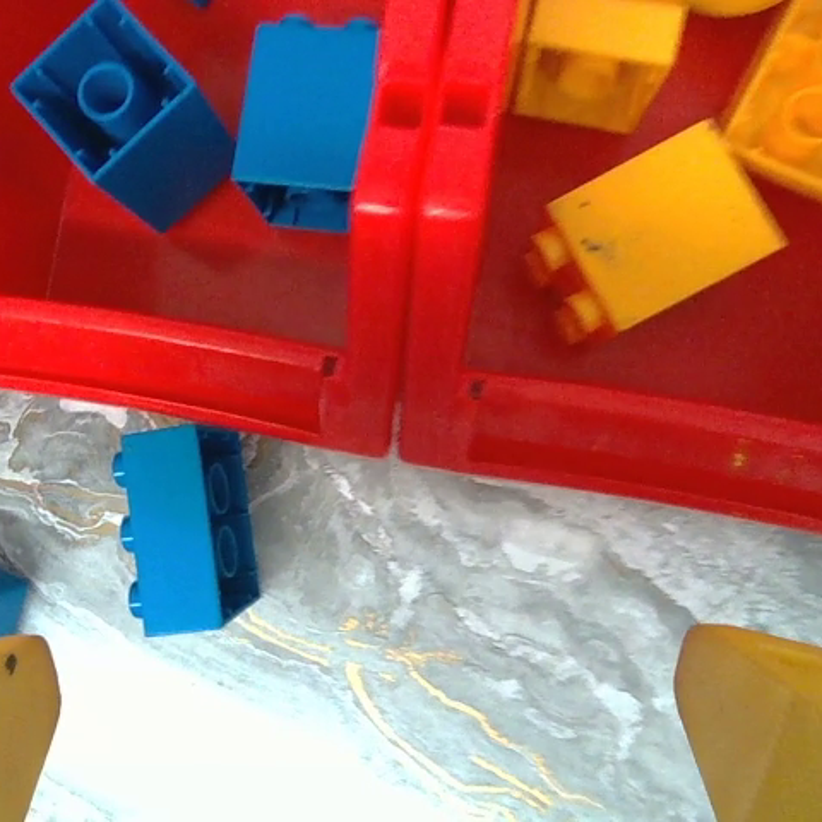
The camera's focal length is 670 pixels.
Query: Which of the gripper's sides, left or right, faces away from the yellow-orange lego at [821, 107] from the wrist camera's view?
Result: Left
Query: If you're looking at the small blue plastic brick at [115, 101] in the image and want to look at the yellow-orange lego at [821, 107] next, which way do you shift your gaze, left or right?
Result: Right
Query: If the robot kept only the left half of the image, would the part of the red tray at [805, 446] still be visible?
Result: No
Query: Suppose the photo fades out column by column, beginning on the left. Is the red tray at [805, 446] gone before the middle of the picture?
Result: No
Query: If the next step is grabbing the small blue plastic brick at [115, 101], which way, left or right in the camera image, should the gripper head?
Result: Left
